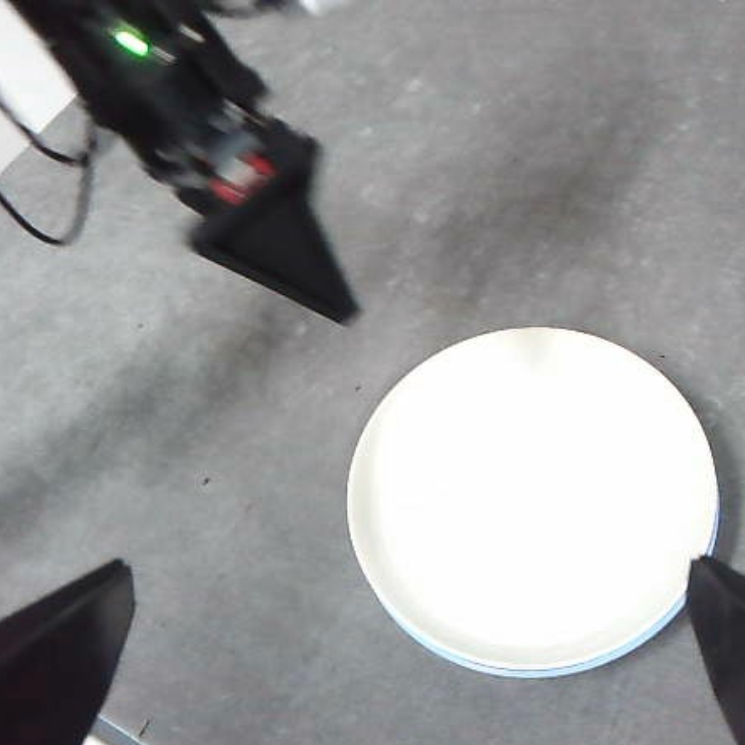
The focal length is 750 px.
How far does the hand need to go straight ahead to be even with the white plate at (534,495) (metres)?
Roughly 0.287 m
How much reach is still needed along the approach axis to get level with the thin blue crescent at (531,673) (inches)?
Roughly 7.8 in
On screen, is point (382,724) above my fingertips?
No
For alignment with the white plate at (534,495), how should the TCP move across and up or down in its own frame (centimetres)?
Right 7.3 cm, down 14.0 cm
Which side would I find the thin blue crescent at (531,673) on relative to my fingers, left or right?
Right
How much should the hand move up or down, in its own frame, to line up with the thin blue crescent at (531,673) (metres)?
Down 0.190 m
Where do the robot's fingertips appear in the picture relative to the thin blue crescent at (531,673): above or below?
Above
